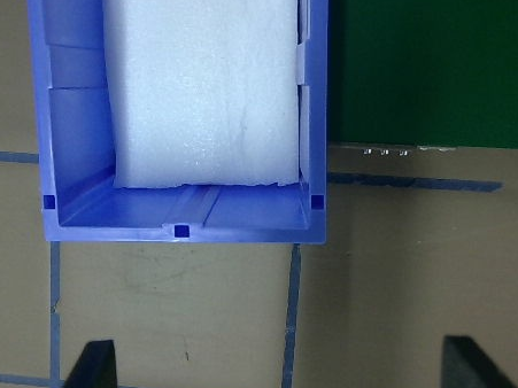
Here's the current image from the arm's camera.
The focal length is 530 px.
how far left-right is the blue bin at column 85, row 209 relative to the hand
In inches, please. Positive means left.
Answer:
5
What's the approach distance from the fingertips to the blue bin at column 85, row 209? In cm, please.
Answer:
26
